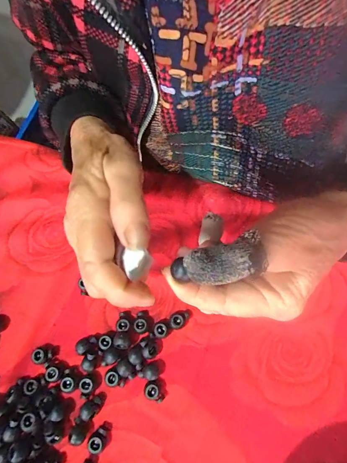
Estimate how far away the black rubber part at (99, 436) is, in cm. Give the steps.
Endpoints: (110, 423), (89, 453)
Actual size ~ 3.1 cm
Size in pixels = sqrt((110 - 89)**2 + (453 - 423)**2) = 37 px
Focal length ~ 280 px
Depth = focal length * actual size / size in pixels = 280 * 3.1 / 37 = 23.5 cm
